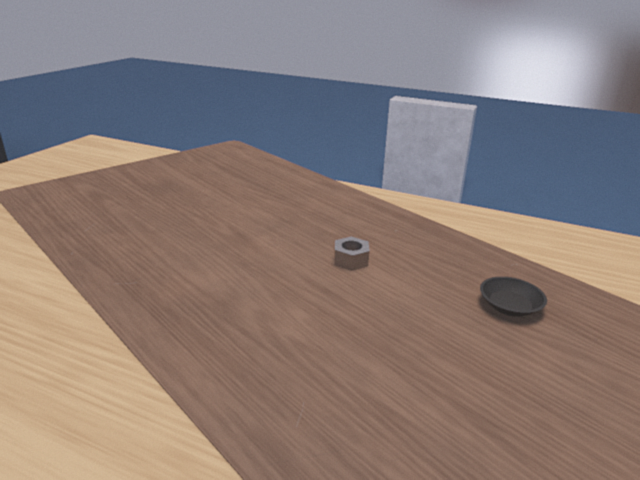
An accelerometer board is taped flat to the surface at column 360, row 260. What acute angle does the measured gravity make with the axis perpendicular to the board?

90 deg.

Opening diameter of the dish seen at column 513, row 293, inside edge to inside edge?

4.9 cm.

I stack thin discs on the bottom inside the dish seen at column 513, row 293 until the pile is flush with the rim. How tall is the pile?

0.9 cm.

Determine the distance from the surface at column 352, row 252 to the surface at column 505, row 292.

13.9 cm.

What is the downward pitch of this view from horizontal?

28 deg.

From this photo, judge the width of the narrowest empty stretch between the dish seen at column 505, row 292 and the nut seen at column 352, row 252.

10.3 cm.

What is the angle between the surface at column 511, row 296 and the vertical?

88 deg.

